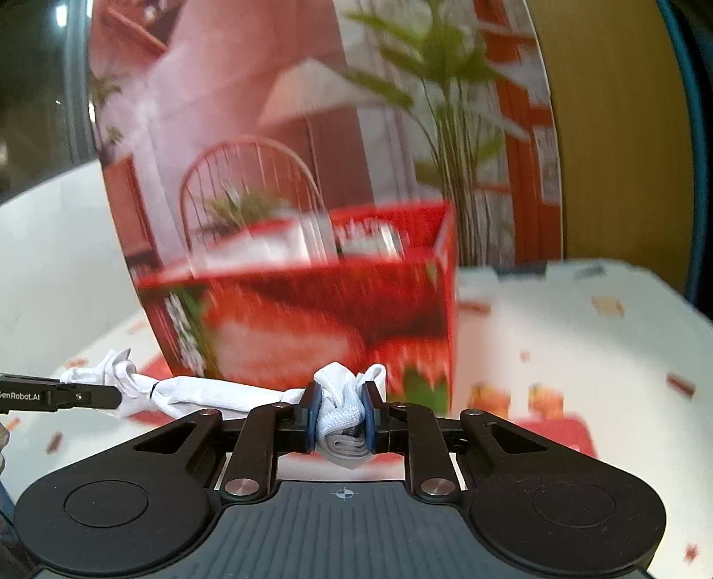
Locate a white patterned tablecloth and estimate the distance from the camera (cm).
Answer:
[579,334], 28.2 cm

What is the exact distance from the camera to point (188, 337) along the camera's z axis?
30.1 cm

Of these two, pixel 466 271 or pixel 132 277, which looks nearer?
pixel 466 271

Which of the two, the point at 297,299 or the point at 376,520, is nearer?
the point at 376,520

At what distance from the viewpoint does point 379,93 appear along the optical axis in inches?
21.32

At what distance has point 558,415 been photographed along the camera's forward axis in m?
0.20

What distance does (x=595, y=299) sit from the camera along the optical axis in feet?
1.10

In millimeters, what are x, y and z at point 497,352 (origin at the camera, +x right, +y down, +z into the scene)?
(150, 40, 295)

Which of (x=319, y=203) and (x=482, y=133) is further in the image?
(x=319, y=203)

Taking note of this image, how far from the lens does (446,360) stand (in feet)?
0.70

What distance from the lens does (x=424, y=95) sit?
20.49 inches

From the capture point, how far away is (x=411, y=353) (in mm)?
221

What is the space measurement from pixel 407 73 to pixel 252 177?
1.332 feet

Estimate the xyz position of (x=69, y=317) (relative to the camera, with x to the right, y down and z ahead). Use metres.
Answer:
(-1.028, 0.026, 0.951)

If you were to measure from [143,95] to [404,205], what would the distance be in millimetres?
825

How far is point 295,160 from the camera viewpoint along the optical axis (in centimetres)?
65.4

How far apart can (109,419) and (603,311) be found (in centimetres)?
59.3
